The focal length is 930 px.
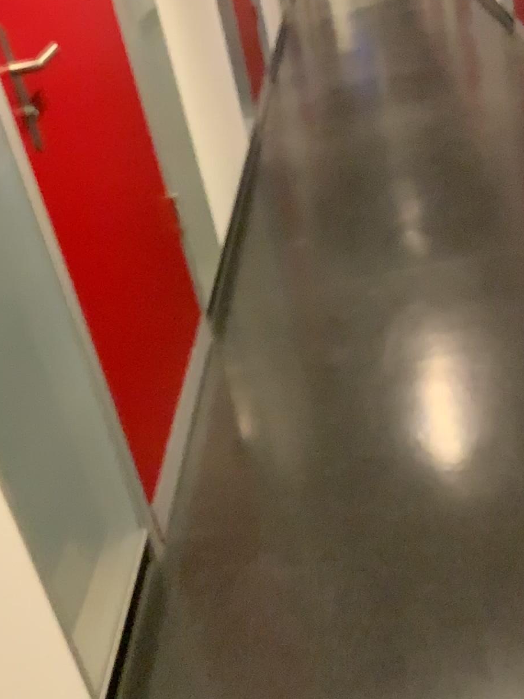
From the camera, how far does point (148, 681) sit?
176 cm

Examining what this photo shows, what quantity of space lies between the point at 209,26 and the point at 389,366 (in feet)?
7.30

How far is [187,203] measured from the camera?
9.85 ft

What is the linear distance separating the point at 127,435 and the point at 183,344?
465mm

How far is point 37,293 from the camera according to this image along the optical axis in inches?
67.6

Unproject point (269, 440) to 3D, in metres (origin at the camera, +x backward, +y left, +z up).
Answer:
(-2.38, -0.02, -0.23)

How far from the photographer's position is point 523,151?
12.4ft

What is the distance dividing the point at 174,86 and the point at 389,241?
93 cm

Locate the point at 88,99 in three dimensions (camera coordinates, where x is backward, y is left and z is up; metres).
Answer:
(-2.11, 0.40, 0.57)

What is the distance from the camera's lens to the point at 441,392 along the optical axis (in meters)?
2.39

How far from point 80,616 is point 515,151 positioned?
2.78 m

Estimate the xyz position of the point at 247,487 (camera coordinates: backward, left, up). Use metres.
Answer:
(-2.23, 0.03, -0.33)

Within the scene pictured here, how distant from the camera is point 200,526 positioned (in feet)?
7.03

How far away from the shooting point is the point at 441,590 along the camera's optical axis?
179 cm

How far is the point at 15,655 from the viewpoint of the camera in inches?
52.2

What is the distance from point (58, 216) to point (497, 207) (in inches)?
77.3

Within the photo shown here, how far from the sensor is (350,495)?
2112mm

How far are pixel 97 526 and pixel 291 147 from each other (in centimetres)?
293
